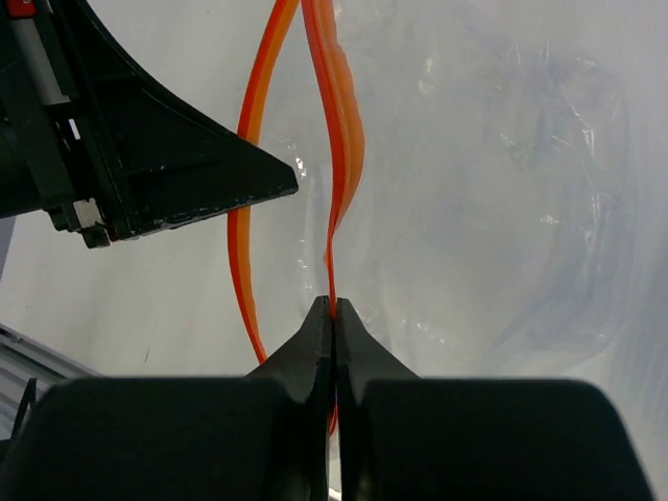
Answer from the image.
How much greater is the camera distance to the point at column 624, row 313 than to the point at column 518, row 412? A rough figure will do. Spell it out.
two hundred fifty millimetres
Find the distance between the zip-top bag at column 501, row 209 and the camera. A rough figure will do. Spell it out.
three hundred nineteen millimetres
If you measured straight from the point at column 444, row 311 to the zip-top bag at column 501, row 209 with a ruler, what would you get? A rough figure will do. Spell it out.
ninety-two millimetres
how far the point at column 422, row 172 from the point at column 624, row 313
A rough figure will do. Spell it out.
one hundred eighty-one millimetres
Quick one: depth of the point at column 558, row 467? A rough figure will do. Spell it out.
thirty millimetres
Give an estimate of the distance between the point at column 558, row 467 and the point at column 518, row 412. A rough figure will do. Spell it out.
four millimetres
